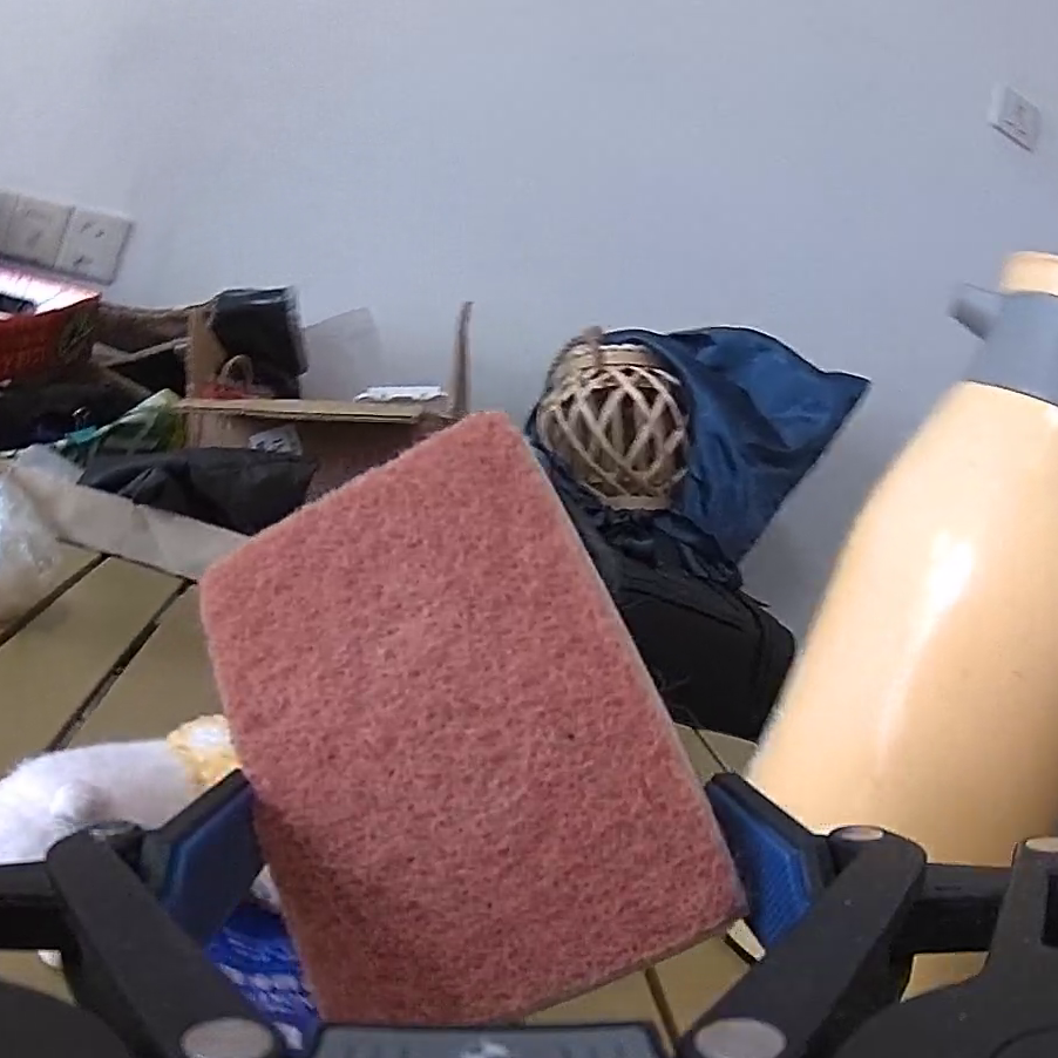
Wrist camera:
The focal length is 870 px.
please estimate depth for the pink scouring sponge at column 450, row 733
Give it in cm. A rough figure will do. around 12 centimeters
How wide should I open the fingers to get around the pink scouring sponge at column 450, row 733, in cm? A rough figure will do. around 6 centimeters
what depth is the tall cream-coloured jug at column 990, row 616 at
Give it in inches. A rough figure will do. around 11 inches
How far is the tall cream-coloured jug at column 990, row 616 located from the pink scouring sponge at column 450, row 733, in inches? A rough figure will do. around 10 inches
